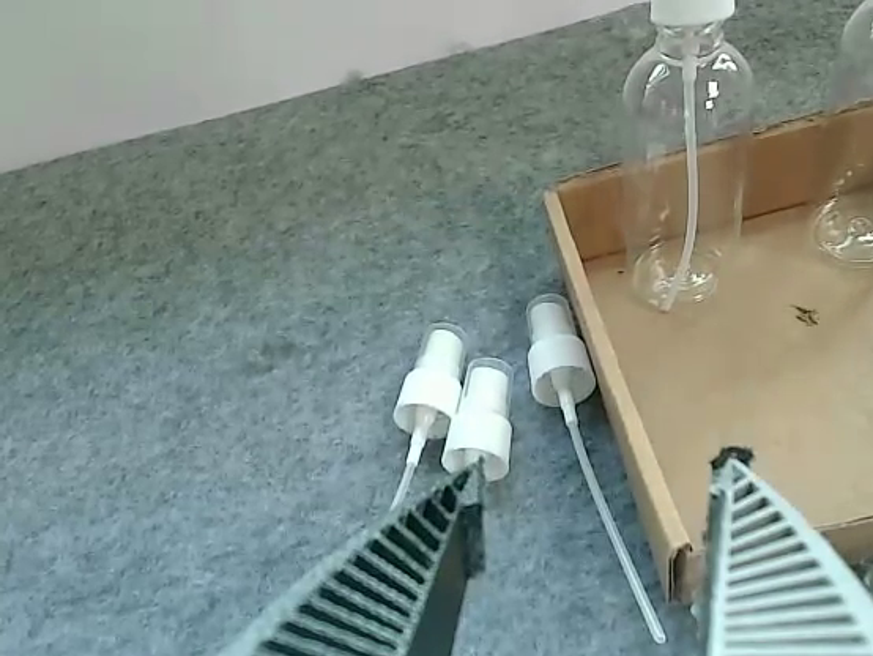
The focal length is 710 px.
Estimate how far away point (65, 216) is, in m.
0.393
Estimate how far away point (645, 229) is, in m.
0.252
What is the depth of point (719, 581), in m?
0.102
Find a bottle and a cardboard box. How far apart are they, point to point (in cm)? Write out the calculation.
Bottle: at (687, 90), depth ≈ 21.3 cm
Cardboard box: at (870, 410), depth ≈ 23.8 cm
Gap across the image ≈ 11.8 cm
Depth gap = 23.8 - 21.3 = 2.5 cm
Distance = √(gap across the image² + depth gap²) = √(11.8² + 2.5²) = 12.1 cm
